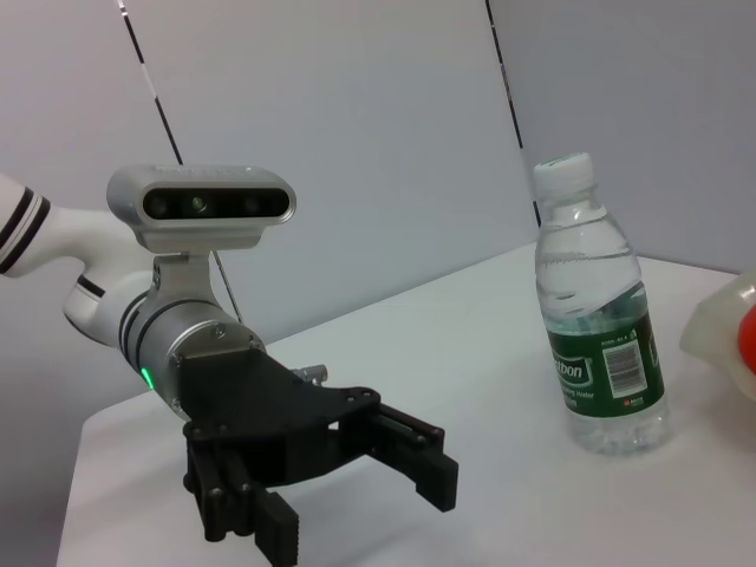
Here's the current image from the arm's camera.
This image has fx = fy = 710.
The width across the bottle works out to 6 centimetres.
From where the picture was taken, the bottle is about 40 centimetres away.
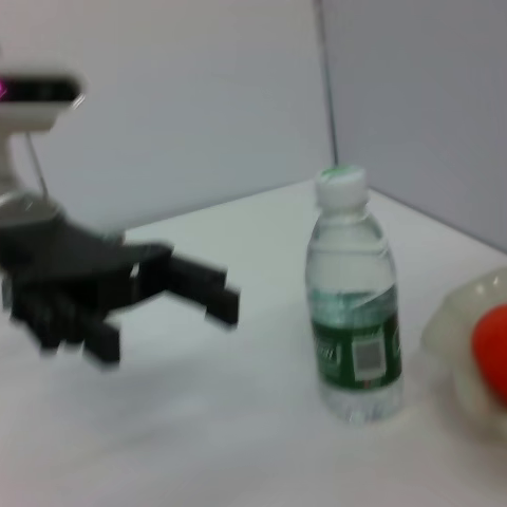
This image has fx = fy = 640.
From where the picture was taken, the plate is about 46 centimetres away.
